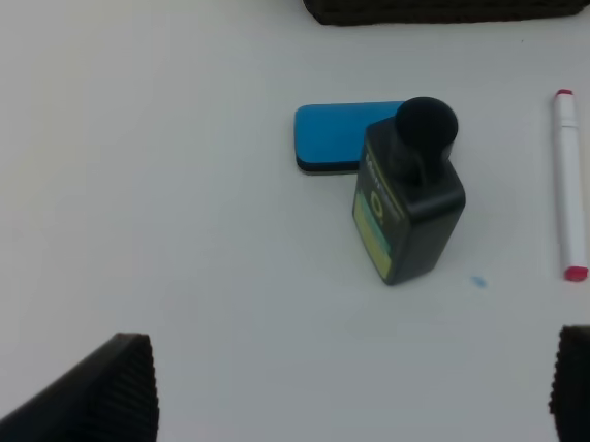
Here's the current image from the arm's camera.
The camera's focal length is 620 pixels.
Prompt: Relative to the marker near (x=565, y=124), does the gripper go away from or toward it when sliding slightly left in the camera's view?
Options: toward | away from
Response: away from

Prompt: With a dark bar growing down from the image's top, would the dark green pump bottle near (x=409, y=199) stay uncovered longer than the marker near (x=565, y=124)?
Options: yes | no
Response: yes

Prompt: If the blue eraser near (x=329, y=131) drifted to the left in the image, would it gain clearance from the marker near (x=565, y=124)?
Options: no | yes
Response: yes

